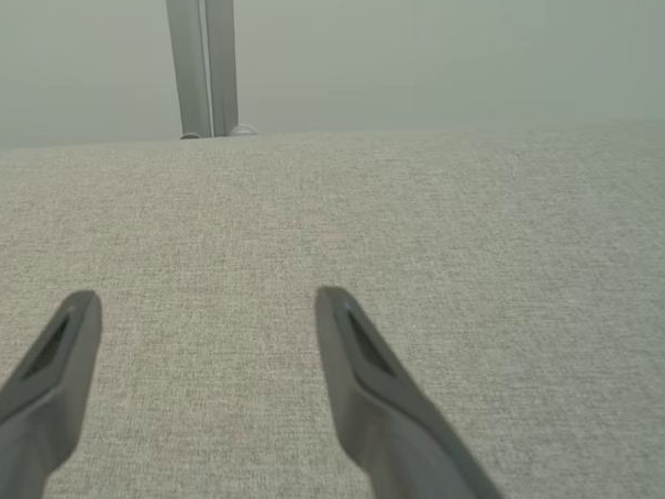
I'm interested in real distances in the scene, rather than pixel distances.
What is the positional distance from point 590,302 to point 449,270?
0.056 m

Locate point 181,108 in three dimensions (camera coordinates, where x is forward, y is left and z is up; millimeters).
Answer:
(668, 186, 179)

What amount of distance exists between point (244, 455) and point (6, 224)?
197mm

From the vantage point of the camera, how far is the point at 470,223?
11.89 inches

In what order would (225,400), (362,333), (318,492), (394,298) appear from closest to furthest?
(362,333), (318,492), (225,400), (394,298)

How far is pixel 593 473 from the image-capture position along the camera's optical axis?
0.638ft

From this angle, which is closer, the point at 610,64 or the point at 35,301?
the point at 35,301

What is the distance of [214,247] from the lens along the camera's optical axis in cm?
26.7

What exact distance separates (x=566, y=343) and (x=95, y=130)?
0.610 m

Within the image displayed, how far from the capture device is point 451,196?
325 millimetres

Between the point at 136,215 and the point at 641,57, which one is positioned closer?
the point at 136,215

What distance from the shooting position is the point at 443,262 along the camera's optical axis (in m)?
0.272

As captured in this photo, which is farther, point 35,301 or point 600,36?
point 600,36

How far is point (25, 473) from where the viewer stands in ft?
0.207

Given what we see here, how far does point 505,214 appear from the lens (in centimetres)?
31.2

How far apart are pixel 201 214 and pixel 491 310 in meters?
0.148

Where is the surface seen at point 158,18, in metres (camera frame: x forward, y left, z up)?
(0.602, 0.195, 0.268)

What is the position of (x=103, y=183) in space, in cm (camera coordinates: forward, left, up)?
(32.4, 14.3, 4.3)

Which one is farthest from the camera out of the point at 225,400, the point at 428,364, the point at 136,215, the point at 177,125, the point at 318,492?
the point at 177,125

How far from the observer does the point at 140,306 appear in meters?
0.229

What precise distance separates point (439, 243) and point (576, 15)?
508 millimetres

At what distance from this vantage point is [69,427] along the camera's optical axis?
0.077m

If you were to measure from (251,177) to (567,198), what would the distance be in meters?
0.172
